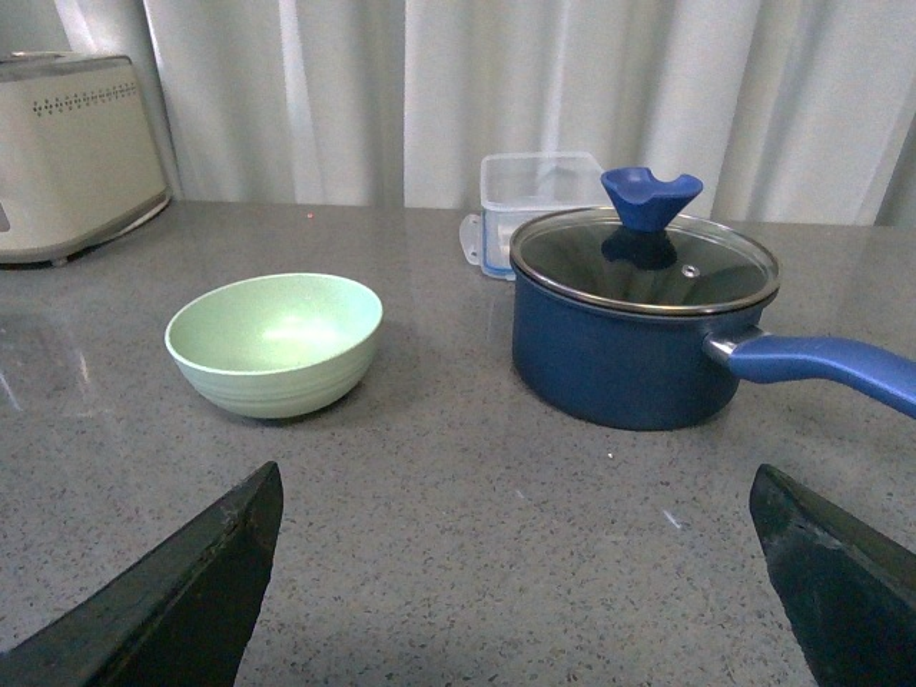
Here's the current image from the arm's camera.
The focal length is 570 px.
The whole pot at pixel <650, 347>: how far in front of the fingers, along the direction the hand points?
19.7cm

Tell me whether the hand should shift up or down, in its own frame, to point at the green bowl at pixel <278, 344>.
Down

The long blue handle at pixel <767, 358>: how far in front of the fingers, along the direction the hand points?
16.5cm

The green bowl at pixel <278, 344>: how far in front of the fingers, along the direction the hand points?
28.7cm

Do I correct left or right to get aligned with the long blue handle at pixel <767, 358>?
Right

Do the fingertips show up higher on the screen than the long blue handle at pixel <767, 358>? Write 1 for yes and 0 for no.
0

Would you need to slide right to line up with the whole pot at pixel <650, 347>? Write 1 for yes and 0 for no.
1

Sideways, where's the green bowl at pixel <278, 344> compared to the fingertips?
14.1cm left

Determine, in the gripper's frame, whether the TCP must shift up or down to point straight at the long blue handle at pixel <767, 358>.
Down

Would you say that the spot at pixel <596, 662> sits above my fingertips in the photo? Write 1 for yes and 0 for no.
0

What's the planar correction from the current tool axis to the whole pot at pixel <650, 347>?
9.7cm right, then 8.6cm down

